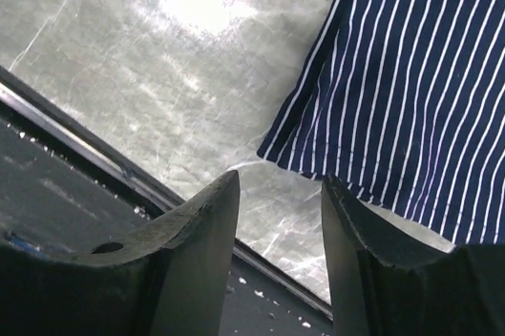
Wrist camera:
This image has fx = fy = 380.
**Say how far the tool tip is from the striped fabric near column 440, row 96. Report lengths in metres. A rough figure will do.**
0.08 m

